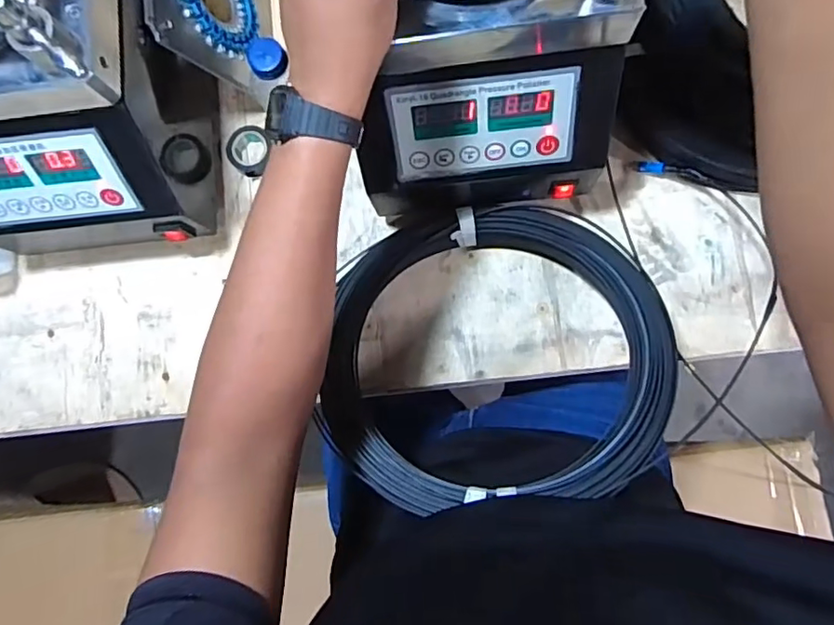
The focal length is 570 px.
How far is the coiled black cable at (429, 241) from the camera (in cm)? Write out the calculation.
Edge pixels: (325, 366), (677, 366)
Real size ≈ 31.9 cm
Size in the image = 677 - 325 = 352 px
Depth = focal length × real size / size in the image = 570 × 31.9 / 352 = 51.7 cm
